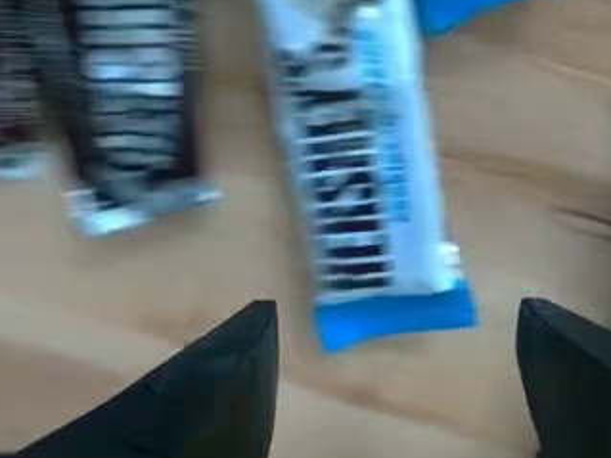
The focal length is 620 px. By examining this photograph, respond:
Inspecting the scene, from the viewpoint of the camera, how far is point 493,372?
154 millimetres

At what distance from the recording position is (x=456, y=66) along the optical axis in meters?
0.13

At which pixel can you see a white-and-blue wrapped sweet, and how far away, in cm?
[357,161], 12.4 cm

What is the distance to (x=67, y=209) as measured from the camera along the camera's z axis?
140mm

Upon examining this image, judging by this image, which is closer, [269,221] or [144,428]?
[144,428]

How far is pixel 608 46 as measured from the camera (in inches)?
4.93

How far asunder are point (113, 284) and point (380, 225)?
6.4cm

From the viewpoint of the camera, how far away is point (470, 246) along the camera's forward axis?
14.2 centimetres

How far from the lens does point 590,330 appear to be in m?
0.09

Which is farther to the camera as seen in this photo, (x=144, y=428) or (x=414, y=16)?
(x=414, y=16)

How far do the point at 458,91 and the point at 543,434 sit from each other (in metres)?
0.07

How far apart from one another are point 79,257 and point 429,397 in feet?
0.30

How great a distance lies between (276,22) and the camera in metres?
0.12

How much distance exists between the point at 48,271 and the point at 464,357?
0.10 meters

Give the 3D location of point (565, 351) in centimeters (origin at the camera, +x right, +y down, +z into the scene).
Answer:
(3.6, 1.7, 8.5)

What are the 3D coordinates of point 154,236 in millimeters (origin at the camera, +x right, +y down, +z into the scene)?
(-33, 2, 142)

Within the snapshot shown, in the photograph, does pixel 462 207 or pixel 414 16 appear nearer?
pixel 414 16

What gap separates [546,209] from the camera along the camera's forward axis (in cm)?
13.8
